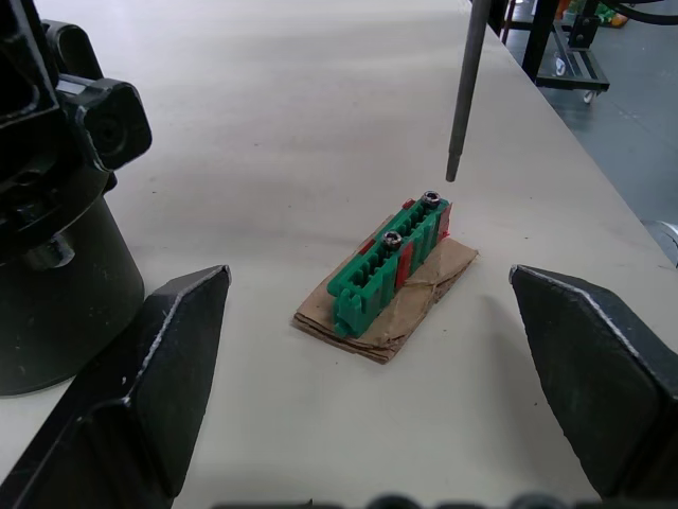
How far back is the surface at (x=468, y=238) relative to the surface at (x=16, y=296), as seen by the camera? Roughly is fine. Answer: 51mm.
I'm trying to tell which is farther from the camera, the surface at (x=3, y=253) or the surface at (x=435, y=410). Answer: The surface at (x=435, y=410).
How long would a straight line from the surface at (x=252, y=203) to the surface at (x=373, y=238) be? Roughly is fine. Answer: 49mm.
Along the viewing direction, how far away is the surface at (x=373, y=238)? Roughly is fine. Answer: 112mm.
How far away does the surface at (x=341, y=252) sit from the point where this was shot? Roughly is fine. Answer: 123mm.
